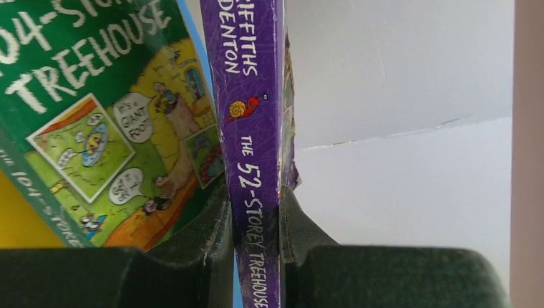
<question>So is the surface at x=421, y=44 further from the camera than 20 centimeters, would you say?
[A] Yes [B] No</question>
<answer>[A] Yes</answer>
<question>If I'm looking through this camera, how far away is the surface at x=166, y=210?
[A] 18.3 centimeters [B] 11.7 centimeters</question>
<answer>[A] 18.3 centimeters</answer>
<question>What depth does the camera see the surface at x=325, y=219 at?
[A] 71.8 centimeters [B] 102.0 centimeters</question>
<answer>[A] 71.8 centimeters</answer>
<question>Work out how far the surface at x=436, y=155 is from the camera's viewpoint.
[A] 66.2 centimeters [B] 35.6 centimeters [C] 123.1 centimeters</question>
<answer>[A] 66.2 centimeters</answer>
